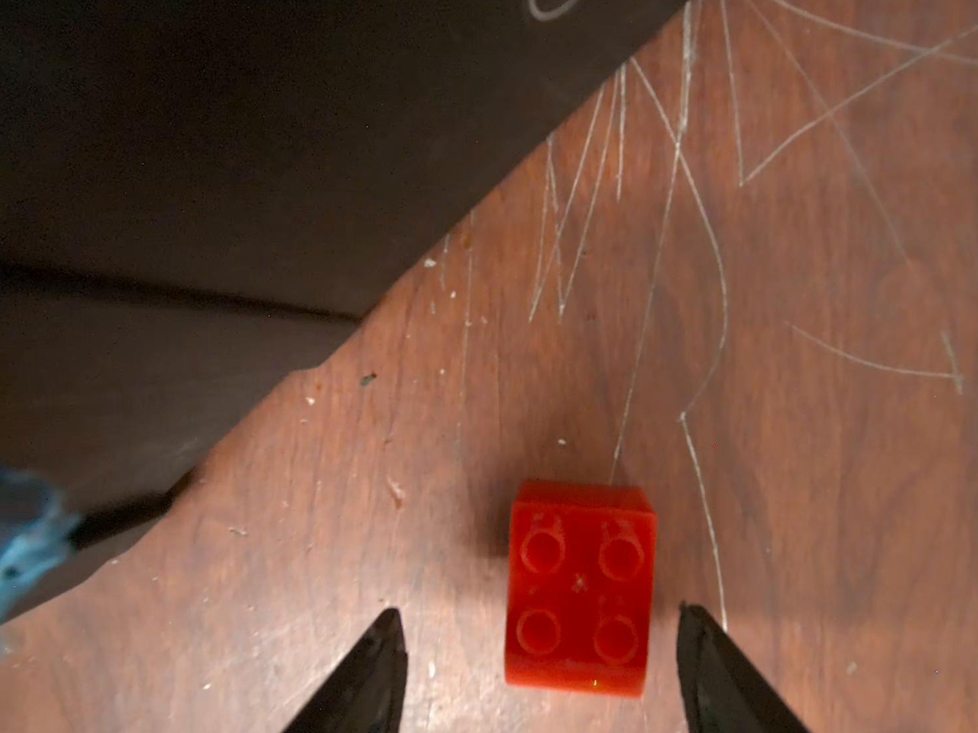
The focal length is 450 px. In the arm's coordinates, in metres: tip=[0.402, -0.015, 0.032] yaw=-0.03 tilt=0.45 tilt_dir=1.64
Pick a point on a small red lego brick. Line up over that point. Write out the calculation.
Small red lego brick: pixel (578, 590)
Where the gripper would land: (549, 629)
Error right in the picture ≈ 0.006 m
Error up in the picture ≈ 0.007 m
Picture right, in the arm's axes = (cos(yaw), sin(yaw)) = (cos(-0.03), sin(-0.03)) = (1.000, -0.030)
Picture up, in the arm's axes = (-sin(yaw), cos(yaw)) = (0.030, 1.000)
Move = error right × picture right + error up × picture up = 0.006 × (1.000, -0.030) + 0.007 × (0.030, 1.000) = (0.006, 0.007) m
Target = tip + move = (0.402, -0.015) + (0.006, 0.007) = (0.408, -0.008) m
Distance to move = √(0.006² + 0.007²) = 0.009 m
Lined up before the move (within 0.02 m)? 0.009 < 0.02, so yes
